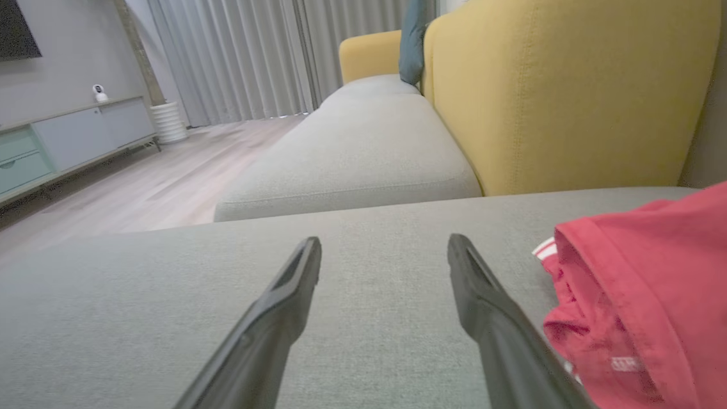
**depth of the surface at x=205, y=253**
about 37.7 centimetres

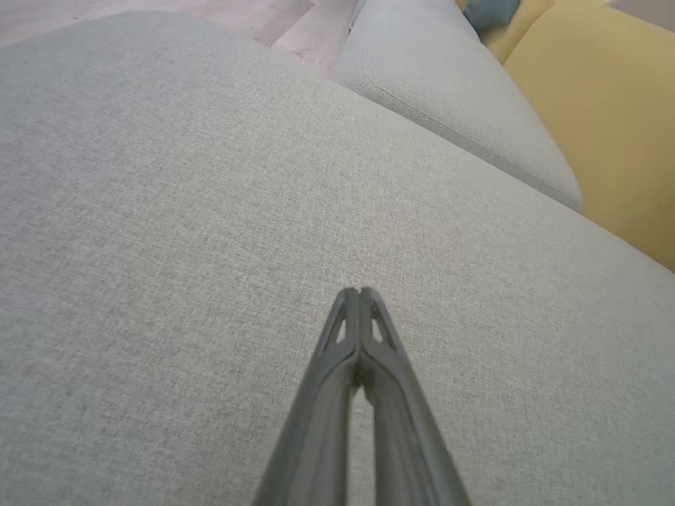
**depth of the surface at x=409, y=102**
about 58.1 centimetres

